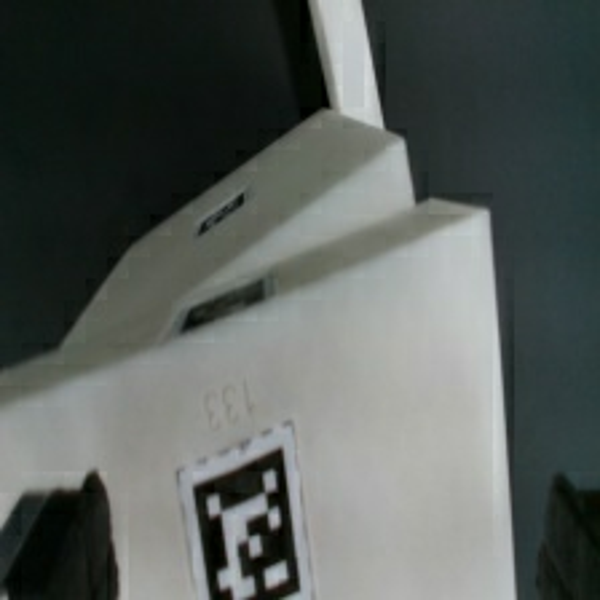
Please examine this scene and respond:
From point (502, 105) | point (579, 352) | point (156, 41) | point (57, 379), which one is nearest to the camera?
point (57, 379)

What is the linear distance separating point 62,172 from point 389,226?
204 millimetres

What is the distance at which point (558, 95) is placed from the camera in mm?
267

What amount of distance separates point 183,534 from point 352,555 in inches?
1.54

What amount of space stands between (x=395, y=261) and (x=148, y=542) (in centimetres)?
6.5

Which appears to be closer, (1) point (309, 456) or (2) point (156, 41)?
(1) point (309, 456)

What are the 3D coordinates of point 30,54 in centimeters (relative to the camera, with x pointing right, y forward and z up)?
(-14.6, 22.7, 7.2)

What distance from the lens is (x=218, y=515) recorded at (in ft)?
0.31

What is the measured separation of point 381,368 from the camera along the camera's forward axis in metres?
0.10

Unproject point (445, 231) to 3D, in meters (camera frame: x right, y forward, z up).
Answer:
(0.031, 0.093, 0.008)

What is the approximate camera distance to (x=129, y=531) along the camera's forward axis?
0.09m

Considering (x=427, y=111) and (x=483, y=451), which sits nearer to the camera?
(x=483, y=451)

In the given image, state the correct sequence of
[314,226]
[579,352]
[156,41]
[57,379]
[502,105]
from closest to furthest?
[57,379]
[314,226]
[156,41]
[502,105]
[579,352]

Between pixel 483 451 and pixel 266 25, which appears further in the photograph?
pixel 266 25

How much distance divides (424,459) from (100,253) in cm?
21.1

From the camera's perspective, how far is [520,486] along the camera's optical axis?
306 millimetres

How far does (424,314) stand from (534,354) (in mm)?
238

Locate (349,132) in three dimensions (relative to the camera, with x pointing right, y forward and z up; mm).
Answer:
(18, 165, 36)

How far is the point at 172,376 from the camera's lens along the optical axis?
3.49 inches

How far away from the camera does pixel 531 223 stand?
0.28m

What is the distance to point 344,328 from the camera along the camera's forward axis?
0.09 metres

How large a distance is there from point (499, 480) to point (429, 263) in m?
0.04

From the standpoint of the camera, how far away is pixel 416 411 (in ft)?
0.32
